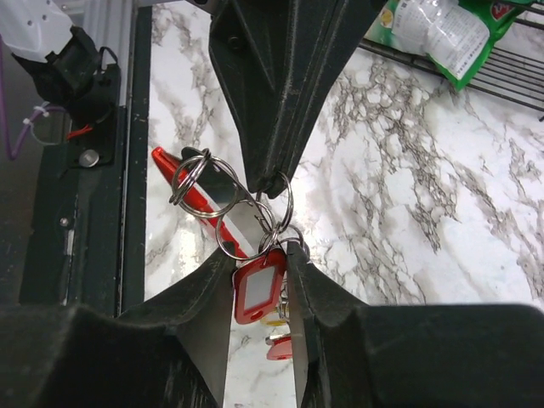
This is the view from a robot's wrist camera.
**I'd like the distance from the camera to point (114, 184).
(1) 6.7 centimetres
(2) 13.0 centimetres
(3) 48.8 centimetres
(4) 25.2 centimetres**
3

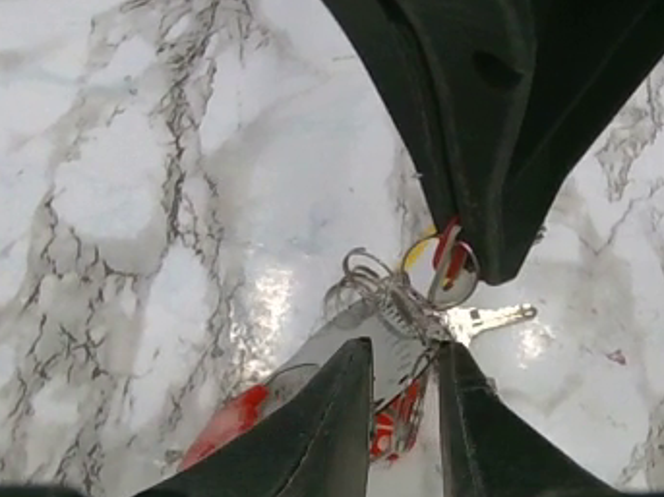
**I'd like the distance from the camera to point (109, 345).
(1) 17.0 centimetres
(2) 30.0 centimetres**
2

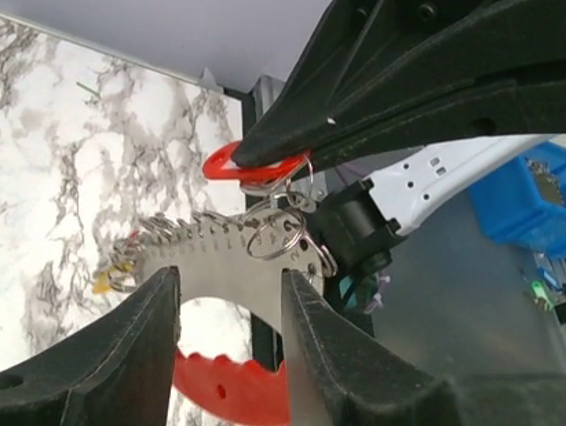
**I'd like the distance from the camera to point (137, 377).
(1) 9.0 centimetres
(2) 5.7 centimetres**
1

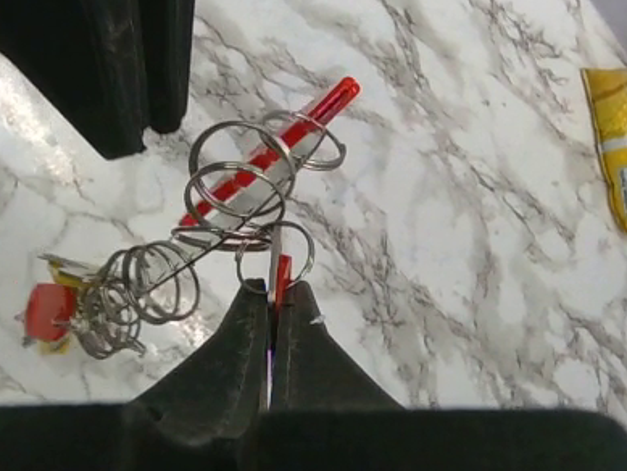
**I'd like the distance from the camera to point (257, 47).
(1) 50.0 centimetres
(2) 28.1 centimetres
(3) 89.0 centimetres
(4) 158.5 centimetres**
1

